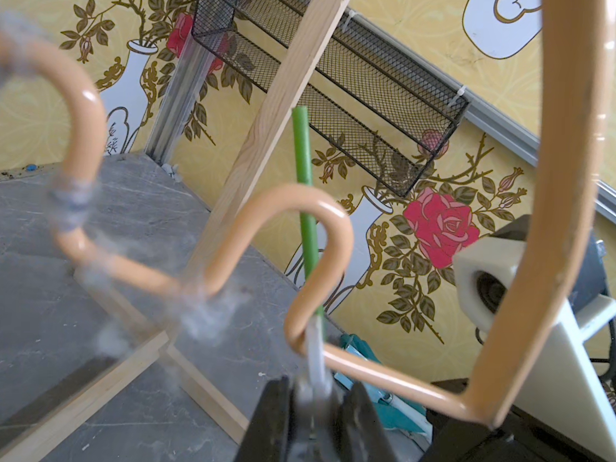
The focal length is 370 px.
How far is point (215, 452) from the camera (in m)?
0.39
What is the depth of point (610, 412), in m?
0.13
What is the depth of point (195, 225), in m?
0.66
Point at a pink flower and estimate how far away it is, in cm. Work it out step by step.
Pixel: (436, 216)
Endpoints: (419, 243), (462, 203)
Size in pixels = √((462 − 419)² + (243 − 203)²) = 59 px
Real size ≈ 9.3 cm
Distance from the camera = focal length × real size / size in pixels = 370 × 9.3 / 59 = 58.3 cm
